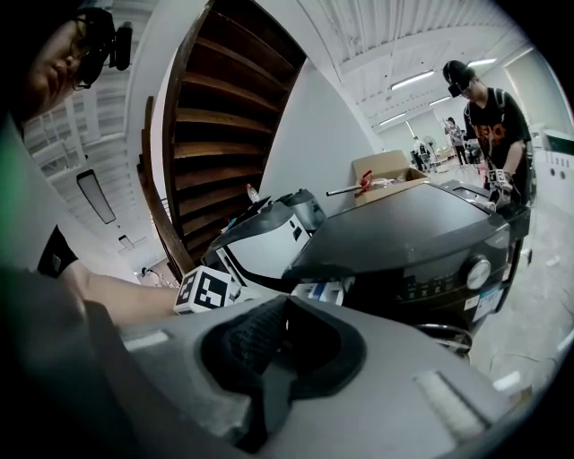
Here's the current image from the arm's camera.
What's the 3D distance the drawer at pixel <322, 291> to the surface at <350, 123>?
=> 173.3 centimeters.
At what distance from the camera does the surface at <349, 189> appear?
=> 98.5 centimeters.
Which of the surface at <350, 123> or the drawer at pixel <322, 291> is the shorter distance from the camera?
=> The drawer at pixel <322, 291>.
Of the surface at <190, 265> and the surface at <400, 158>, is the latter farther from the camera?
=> No.
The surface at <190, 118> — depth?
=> 71.5 centimeters.
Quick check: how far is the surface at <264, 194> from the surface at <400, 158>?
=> 187.9 centimeters.
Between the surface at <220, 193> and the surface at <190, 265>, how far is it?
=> 93.6 centimeters.
